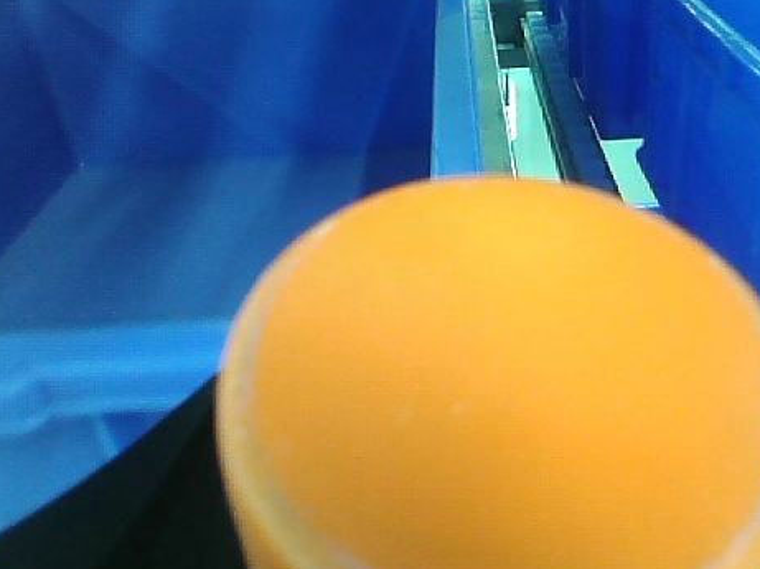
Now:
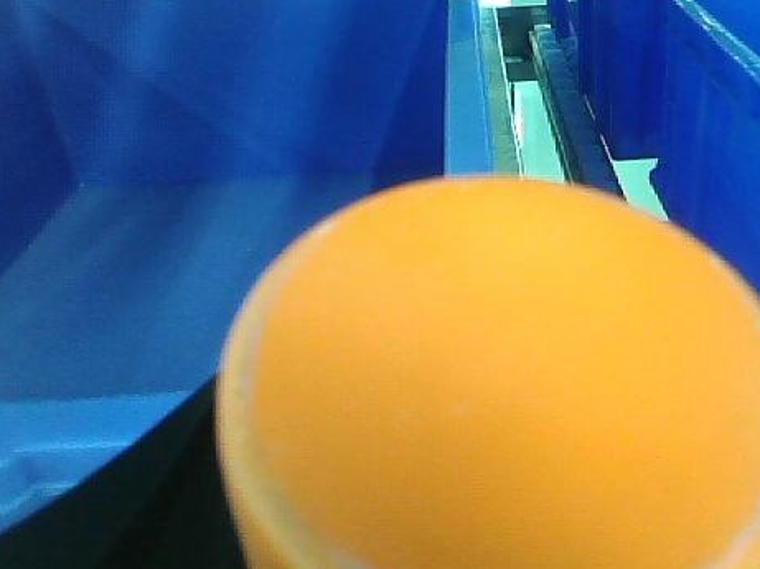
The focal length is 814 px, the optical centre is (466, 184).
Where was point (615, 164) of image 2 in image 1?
[603, 142]
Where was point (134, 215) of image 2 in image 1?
[133, 193]
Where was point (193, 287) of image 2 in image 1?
[192, 261]
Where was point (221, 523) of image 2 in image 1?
on the gripper
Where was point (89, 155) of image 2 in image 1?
[89, 135]
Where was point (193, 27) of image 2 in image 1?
[190, 8]
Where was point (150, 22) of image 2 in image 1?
[148, 3]
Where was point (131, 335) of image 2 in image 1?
[132, 305]
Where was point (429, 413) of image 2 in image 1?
moved
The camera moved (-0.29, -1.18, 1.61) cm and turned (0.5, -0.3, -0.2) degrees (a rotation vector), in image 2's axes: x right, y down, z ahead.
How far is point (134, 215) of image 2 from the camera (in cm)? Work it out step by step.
Match in image 1: (133, 193)
Lens distortion: small
Without the rotation = (133, 193) rotated by (-0.5, 0.3, 0.2) degrees = (138, 199)
Shift in y = 199 - 215 = -16 px
Pixels from centre = 199 - 184 = 15 px
Depth = (focal length * move down - pixels from centre * move ahead) / shift = (814 * (-1.18) - 15 * 1.61) / (-16) = (-960.52 - 24.15) / (-16) = -984.67 / (-16) = 61.5 cm
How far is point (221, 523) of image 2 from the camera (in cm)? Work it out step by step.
Match in image 1: it moves with the camera, so can't triangulate
Depth by eye ≈ 9.2 cm
